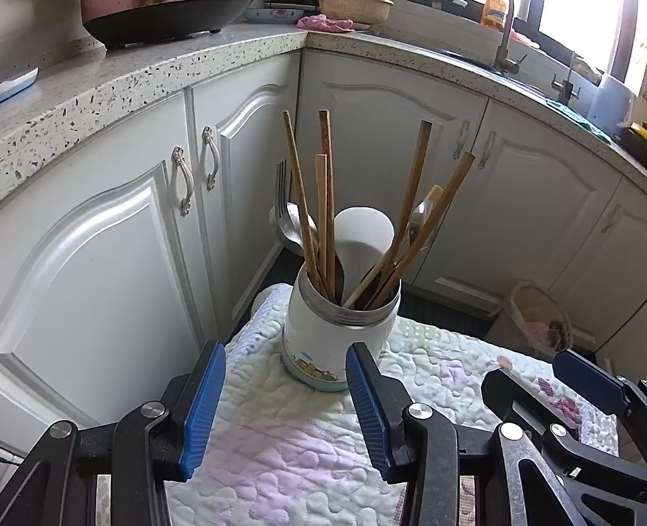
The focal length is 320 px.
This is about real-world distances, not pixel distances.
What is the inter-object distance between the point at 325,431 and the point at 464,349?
20.2cm

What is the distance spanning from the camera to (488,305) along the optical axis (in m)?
0.984

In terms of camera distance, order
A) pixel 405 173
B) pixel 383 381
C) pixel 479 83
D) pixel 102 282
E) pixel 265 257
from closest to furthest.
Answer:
pixel 383 381
pixel 102 282
pixel 479 83
pixel 405 173
pixel 265 257

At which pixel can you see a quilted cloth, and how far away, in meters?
[288,481], 0.239 meters

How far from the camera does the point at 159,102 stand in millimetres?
293

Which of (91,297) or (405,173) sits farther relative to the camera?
(405,173)

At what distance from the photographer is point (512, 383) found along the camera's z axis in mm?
111

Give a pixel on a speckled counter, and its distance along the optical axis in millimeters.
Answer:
(133, 86), 228 millimeters

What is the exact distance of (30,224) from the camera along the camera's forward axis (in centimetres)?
18.3

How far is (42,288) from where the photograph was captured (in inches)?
8.39

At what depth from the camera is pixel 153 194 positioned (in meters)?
0.353

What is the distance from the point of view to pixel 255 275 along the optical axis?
0.899m

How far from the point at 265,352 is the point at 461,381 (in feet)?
0.757

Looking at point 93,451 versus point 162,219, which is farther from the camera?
point 162,219

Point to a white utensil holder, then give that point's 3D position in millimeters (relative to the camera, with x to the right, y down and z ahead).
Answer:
(330, 340), at (6, 62, 251)

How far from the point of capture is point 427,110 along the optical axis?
67.3cm

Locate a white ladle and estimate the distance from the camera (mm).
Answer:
(364, 236), 279 mm

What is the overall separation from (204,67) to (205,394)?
38.3 centimetres

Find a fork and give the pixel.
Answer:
(283,184)

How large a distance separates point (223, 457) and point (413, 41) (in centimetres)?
133.2

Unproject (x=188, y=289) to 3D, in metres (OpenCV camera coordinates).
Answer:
(-0.233, 0.046, 0.522)

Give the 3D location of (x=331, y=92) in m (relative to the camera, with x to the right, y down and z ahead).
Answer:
(0.029, -0.418, 0.713)
